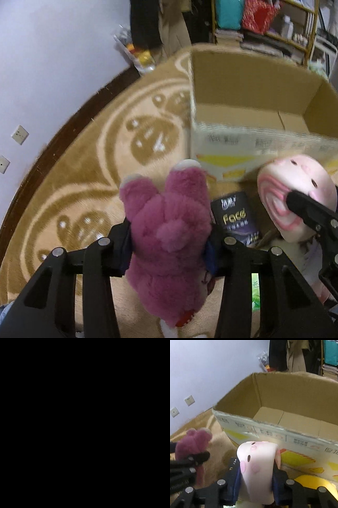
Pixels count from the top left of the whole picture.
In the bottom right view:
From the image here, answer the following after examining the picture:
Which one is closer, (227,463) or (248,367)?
(227,463)

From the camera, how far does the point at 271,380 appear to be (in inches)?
9.08

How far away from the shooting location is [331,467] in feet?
0.368

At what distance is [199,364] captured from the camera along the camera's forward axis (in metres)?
0.828

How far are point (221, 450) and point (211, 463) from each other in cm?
4.1

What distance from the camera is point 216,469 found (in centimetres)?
20.6

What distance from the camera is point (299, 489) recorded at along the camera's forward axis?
63 mm

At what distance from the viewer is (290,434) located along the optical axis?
0.107 m

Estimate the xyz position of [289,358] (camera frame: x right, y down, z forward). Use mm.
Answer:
(364, -694, 929)

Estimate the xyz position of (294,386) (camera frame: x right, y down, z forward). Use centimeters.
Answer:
(8.7, -8.2, 21.2)

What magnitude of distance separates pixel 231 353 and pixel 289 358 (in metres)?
0.584

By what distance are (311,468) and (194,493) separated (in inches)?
6.25

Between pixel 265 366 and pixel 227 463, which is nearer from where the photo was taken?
pixel 227 463

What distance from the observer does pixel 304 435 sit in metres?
0.097

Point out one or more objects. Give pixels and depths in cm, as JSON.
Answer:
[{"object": "yellow plush", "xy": [317, 484], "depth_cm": 11.4}, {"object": "pink swirl-roll plush", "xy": [257, 470], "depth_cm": 9.3}]

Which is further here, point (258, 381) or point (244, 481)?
point (258, 381)

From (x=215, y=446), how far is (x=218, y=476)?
0.084 m

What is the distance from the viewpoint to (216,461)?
0.219 metres
